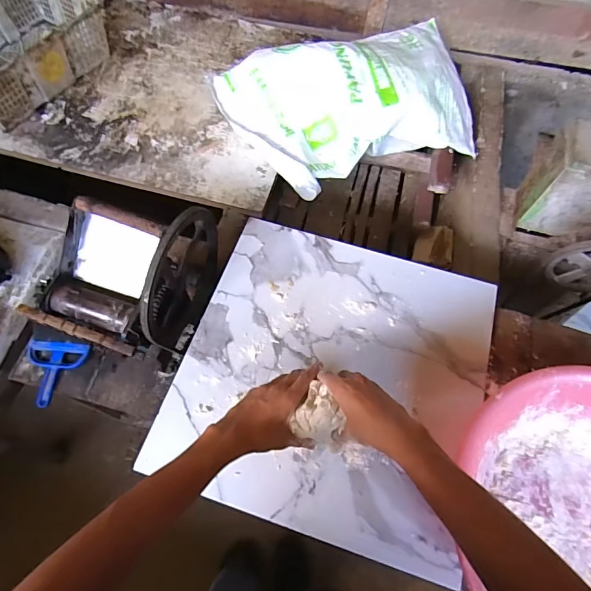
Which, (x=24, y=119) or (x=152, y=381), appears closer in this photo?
(x=152, y=381)

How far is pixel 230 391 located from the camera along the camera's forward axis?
678 millimetres

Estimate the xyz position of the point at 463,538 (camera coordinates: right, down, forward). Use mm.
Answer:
(153, 221, 374)

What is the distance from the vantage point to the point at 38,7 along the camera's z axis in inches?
54.64

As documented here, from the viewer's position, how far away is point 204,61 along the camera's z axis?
1.383 m

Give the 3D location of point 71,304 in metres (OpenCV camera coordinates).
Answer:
(-0.400, 0.016, 0.733)

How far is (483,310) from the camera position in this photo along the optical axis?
0.728 m

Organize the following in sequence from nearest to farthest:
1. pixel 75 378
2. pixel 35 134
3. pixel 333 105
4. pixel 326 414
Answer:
pixel 326 414, pixel 75 378, pixel 333 105, pixel 35 134

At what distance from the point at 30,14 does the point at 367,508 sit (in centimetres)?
179.4

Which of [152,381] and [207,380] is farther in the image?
[152,381]

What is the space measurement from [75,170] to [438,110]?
39.73 inches

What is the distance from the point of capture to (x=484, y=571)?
0.354m

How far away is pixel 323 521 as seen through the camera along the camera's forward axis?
598mm

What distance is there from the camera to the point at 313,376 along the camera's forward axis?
57.1cm

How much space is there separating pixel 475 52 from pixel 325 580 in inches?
70.33

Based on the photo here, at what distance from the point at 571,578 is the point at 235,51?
1.579 m

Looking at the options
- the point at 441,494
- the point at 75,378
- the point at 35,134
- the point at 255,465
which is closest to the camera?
the point at 441,494

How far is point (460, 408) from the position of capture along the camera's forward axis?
26.64 inches

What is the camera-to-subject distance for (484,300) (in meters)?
0.740

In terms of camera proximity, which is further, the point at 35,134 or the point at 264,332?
the point at 35,134

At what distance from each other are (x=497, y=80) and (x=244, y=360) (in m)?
1.313

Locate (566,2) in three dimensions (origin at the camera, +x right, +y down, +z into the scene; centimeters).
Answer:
(85.9, -92.8, 130.2)

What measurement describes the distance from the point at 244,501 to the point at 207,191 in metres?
0.798
